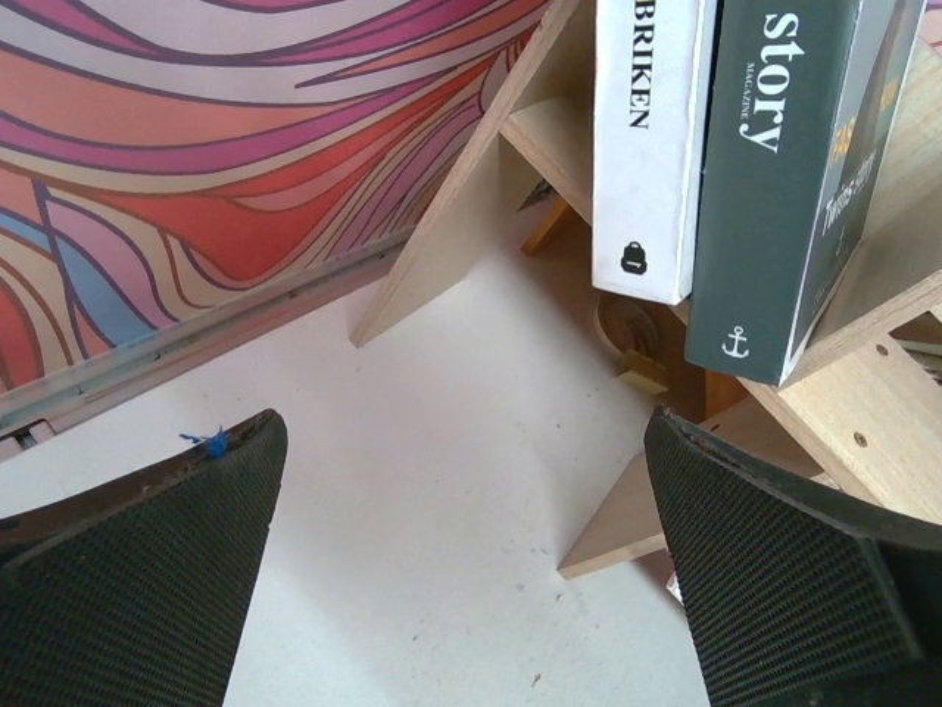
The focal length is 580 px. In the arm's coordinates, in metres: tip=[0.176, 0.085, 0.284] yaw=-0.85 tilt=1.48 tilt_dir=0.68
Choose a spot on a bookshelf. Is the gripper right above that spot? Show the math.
Bookshelf: at (855, 420)
Spot straight below the gripper: (260, 606)
Gap right in the picture ≈ 0.239 m
Gap up in the picture ≈ 0.069 m
Picture right, in the arm's axes = (cos(yaw), sin(yaw)) = (cos(-0.85), sin(-0.85)) = (0.660, -0.751)
Picture up, in the arm's axes = (-sin(yaw), cos(yaw)) = (0.751, 0.660)
Move = gap right × picture right + gap up × picture up = 0.239 × (0.660, -0.751) + 0.069 × (0.751, 0.660) = (0.210, -0.134) m
Target = tip + move = (0.176, 0.085) + (0.210, -0.134) = (0.386, -0.049) m
Distance to move = √(0.210² + (-0.134)²) = 0.249 m
Lined up (within 0.02 m)? 0.249 ≥ 0.02, so no
